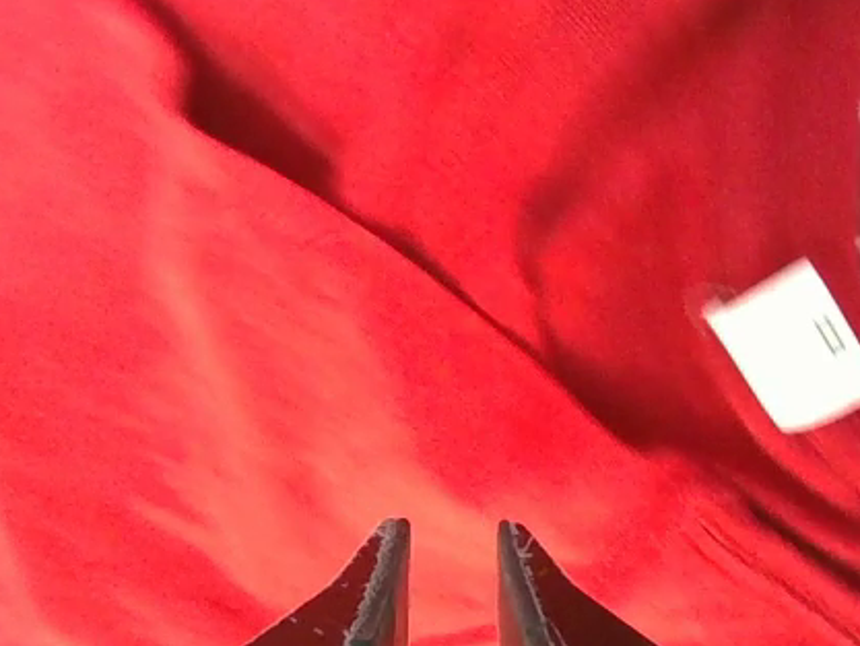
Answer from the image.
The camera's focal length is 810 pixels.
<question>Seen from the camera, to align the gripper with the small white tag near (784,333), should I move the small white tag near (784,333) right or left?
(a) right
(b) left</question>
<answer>b</answer>
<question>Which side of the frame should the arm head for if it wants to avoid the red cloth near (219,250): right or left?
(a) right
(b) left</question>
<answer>a</answer>
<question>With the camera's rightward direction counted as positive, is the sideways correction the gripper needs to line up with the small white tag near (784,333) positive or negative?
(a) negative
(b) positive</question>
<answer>b</answer>
